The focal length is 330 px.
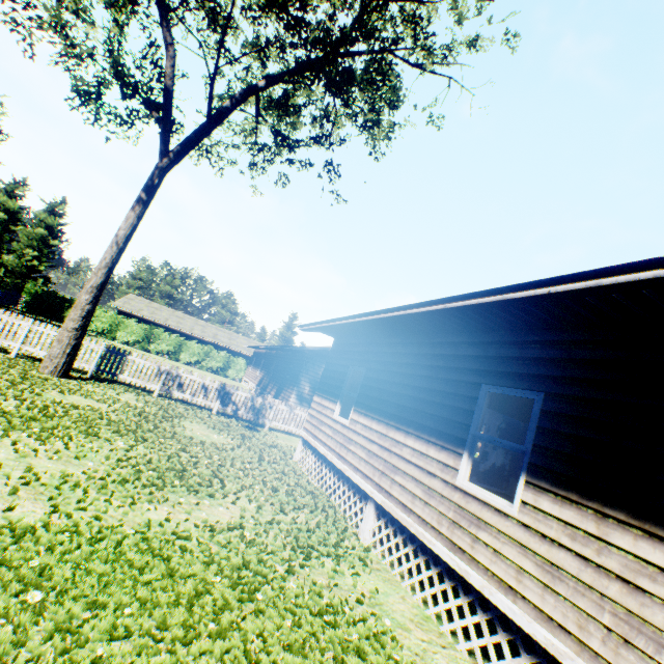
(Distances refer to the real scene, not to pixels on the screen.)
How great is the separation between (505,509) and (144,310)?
43.2 meters

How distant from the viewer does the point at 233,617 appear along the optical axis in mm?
3467

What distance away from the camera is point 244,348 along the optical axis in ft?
143

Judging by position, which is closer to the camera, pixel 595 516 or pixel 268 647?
pixel 268 647

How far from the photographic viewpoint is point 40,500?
14.1 feet

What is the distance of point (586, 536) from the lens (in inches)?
135

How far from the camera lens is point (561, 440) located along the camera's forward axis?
13.1 feet

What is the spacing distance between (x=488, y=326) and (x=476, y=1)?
15.7 m

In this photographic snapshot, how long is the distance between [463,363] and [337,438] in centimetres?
444

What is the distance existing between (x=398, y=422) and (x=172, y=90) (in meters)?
14.0

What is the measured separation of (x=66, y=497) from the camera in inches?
177

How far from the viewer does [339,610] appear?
161 inches

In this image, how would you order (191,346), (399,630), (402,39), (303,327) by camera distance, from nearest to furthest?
(399,630)
(303,327)
(402,39)
(191,346)

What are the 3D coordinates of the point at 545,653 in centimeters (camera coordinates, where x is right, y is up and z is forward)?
(221, -333, 345)

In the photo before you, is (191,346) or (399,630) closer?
(399,630)

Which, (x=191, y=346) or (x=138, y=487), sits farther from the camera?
(x=191, y=346)

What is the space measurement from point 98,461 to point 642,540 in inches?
304

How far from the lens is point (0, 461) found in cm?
490

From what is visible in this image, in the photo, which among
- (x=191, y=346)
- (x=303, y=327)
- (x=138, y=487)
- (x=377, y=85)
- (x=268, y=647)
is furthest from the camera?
(x=191, y=346)

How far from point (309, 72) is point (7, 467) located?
52.9ft

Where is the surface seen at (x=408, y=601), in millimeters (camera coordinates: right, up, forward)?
(1140, -4026, 4965)

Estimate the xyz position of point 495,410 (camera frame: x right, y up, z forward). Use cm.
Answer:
(700, -335, 1422)

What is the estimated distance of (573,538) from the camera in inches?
139
